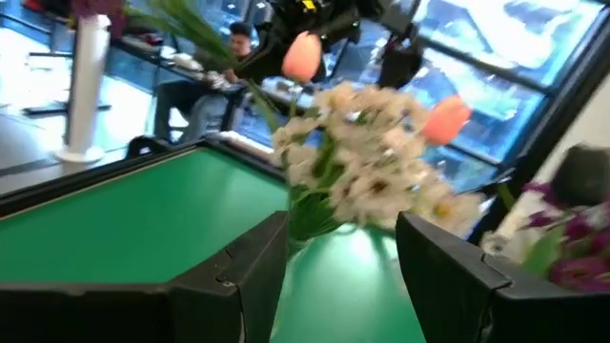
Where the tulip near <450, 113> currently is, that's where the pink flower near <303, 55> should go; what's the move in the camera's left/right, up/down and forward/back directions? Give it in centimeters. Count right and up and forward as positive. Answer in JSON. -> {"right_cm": 12.9, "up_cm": -6.4, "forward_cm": -3.4}
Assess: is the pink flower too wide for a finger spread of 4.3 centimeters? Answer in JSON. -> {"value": false}
